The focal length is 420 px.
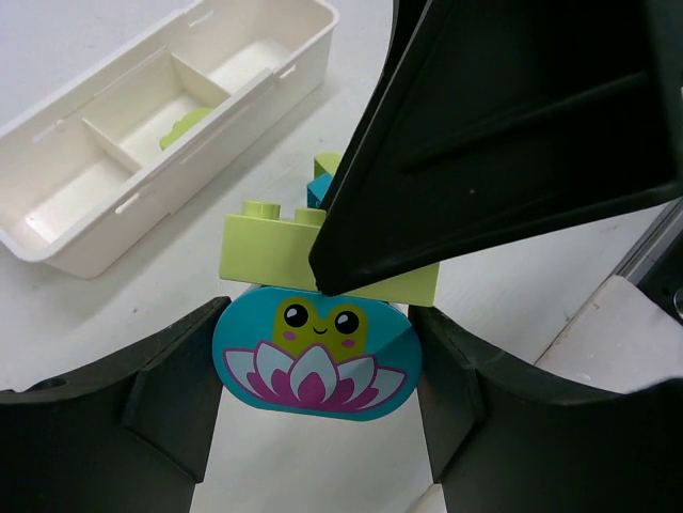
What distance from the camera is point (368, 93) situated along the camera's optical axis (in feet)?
1.24

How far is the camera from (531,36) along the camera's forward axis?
7.4 cm

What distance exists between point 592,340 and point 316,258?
275mm

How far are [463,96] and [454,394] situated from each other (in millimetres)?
65

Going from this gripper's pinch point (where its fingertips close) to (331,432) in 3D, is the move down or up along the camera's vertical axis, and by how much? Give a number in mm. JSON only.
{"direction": "down", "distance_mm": 92}

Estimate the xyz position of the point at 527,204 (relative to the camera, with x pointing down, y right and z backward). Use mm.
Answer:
(-12, 37, -84)

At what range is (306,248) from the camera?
122 millimetres

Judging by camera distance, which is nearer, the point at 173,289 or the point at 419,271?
the point at 419,271

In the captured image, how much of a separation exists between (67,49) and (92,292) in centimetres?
24.2

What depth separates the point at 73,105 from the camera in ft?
0.94

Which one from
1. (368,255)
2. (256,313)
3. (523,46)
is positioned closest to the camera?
(523,46)

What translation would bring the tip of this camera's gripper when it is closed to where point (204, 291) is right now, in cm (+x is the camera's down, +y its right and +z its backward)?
(0.4, -9.3, -14.6)

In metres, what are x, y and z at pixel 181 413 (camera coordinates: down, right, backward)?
(0.036, -0.039, -0.099)

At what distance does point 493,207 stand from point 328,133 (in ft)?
0.95

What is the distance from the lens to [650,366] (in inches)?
11.52

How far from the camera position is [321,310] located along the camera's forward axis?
0.12 metres

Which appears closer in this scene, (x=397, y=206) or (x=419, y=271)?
(x=397, y=206)

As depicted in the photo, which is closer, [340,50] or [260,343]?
[260,343]

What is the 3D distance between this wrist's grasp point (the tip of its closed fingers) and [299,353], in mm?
29

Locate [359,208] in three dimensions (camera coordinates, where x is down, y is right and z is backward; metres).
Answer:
(-0.012, 0.004, -0.097)

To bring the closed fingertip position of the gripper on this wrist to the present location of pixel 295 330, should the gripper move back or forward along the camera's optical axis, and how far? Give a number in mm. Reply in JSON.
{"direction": "back", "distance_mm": 26}

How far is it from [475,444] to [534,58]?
0.243ft

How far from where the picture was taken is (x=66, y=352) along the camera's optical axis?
0.27 meters

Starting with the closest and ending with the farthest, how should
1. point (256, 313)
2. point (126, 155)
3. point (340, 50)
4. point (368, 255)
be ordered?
point (368, 255)
point (256, 313)
point (126, 155)
point (340, 50)

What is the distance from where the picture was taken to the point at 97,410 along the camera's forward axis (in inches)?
2.53

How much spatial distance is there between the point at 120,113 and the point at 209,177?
0.09 m

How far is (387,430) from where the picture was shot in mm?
267
